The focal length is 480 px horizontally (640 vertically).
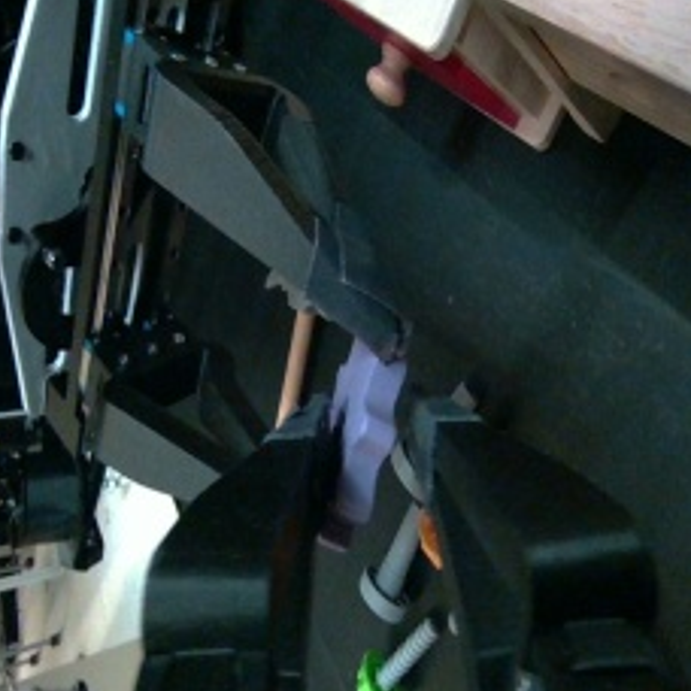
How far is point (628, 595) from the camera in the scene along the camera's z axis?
0.228ft

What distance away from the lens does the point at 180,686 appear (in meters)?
0.067

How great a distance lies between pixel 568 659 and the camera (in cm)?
6.7

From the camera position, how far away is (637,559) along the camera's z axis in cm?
7.0

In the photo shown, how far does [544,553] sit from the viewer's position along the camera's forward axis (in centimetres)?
7.0

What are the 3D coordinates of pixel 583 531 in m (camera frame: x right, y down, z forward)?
(0.037, 0.022, 0.072)

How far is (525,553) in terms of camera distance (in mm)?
71

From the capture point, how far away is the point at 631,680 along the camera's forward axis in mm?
64

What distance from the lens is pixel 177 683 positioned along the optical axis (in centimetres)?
6.7

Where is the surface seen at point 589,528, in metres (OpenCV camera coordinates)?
(0.038, 0.021, 0.073)

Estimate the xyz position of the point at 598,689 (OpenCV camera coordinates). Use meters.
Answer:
(0.035, 0.035, 0.064)

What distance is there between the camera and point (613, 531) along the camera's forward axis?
0.072 m
